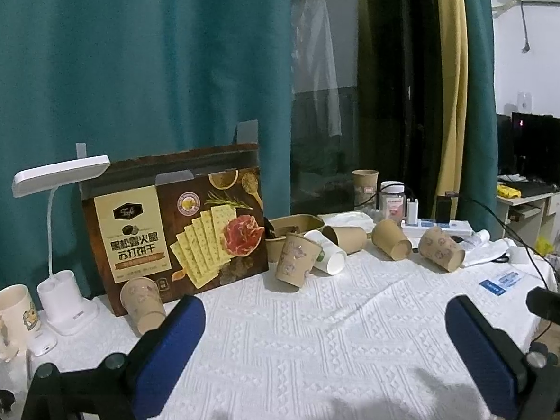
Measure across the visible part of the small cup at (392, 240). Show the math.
Actual size: about 9.9 cm
Edge pixels: (376, 224), (407, 255)
Size in pixels = sqrt((407 - 376)^2 + (255 - 224)^2) = 44 px
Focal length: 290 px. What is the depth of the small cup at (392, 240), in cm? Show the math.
Distance = focal length * actual size / size in pixels = 290 * 9.9 / 44 = 65.2 cm
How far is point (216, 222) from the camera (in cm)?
50.1
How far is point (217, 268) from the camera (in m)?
0.521
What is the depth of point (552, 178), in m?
1.419
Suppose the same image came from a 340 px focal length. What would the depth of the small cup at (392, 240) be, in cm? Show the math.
Distance = focal length * actual size / size in pixels = 340 * 9.9 / 44 = 76.5 cm
